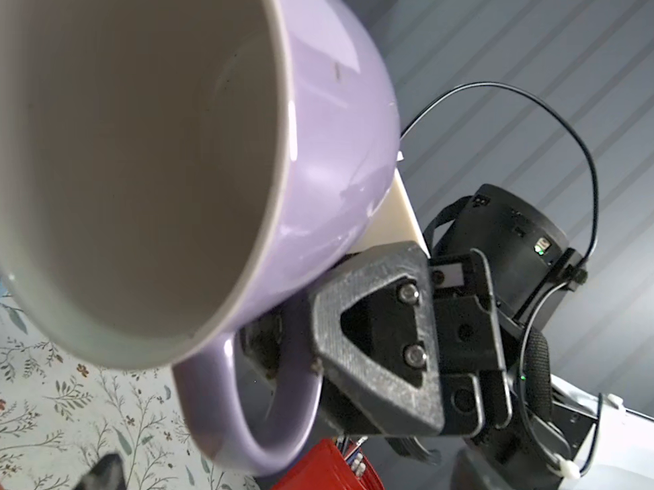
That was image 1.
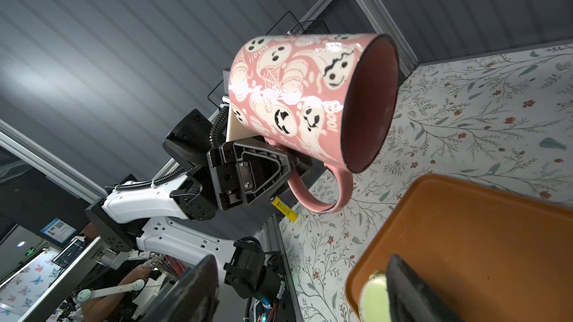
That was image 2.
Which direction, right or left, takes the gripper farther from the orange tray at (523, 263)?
left

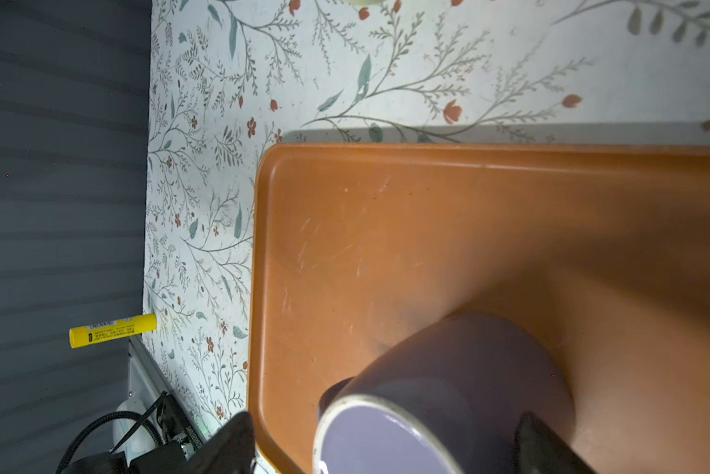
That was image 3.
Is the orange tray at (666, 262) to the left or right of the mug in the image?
right

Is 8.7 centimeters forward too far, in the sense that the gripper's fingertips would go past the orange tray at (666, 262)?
yep

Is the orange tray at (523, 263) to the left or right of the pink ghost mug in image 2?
right

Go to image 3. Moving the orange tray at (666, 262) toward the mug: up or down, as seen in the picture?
down

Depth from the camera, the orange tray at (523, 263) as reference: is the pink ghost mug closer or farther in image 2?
closer

